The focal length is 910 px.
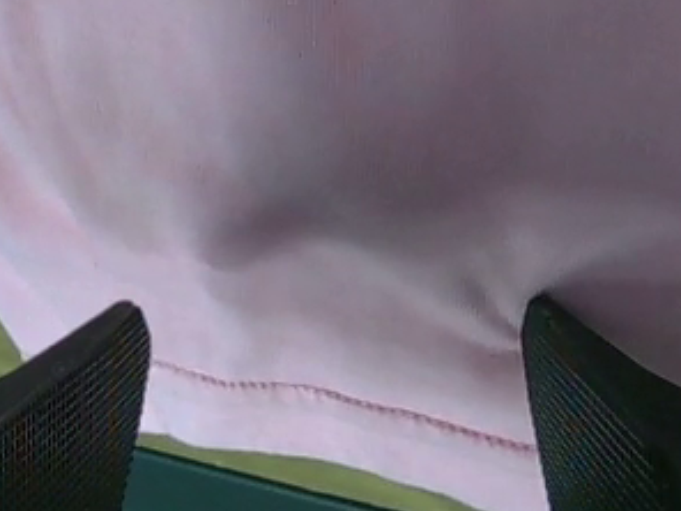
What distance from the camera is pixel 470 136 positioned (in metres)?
0.121

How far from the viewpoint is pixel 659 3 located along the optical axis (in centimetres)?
9.9

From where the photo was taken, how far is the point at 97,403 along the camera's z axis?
0.410 ft

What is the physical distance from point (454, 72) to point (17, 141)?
0.088m

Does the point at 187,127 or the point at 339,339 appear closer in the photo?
the point at 187,127

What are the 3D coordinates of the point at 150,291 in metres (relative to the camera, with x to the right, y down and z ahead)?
(-0.036, 0.007, 0.176)

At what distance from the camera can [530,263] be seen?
5.23 inches

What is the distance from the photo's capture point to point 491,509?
0.186m

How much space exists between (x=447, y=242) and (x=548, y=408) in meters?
0.028

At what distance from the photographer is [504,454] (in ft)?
0.562

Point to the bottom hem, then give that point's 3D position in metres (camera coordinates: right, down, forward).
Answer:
(343, 424), at (0.001, 0.034, 0.185)

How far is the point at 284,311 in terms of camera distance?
16.6cm

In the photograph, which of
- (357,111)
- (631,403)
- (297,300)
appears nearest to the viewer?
(631,403)

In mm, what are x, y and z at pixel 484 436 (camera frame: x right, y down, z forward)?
(27, 34, 170)

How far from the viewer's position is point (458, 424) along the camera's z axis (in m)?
0.171

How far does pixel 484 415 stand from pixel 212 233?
2.33 inches

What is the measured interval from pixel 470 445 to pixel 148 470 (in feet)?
0.425

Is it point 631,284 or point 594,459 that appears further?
point 631,284
